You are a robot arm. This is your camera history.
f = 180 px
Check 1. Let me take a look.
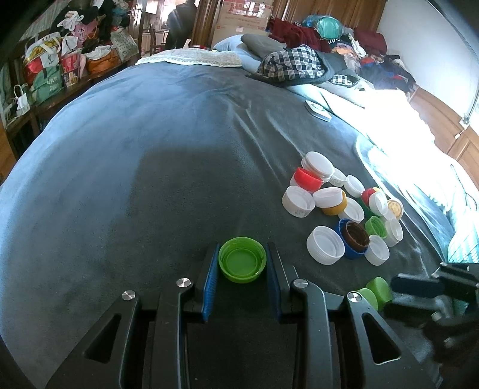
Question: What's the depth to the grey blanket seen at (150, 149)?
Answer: 16.3 centimeters

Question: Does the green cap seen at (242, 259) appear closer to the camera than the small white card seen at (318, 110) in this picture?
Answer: Yes

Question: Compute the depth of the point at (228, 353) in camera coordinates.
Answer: 7.7 centimeters

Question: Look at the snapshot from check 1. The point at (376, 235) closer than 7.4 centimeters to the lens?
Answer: No

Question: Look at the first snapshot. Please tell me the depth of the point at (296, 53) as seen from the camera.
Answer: 45.4 centimeters

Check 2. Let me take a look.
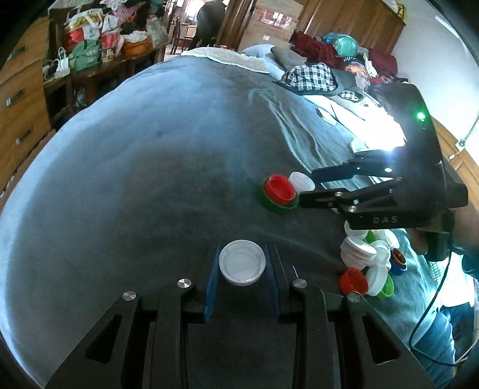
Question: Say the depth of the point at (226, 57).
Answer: 69.0 centimeters

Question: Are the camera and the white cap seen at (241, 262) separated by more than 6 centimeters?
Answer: Yes

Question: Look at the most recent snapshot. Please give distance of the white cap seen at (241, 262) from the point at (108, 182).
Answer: 12.8 centimeters

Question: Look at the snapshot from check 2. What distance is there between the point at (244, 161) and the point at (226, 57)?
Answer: 82.2 centimeters

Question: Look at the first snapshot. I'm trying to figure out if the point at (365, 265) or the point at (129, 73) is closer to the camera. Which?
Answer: The point at (365, 265)

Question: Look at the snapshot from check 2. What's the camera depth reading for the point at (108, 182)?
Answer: 12.9 centimeters

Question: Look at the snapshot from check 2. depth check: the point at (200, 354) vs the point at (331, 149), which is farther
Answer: The point at (331, 149)

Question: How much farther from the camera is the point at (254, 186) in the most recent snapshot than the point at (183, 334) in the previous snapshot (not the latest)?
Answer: 13.3 centimeters

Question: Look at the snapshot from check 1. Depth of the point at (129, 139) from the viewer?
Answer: 16.8 centimeters

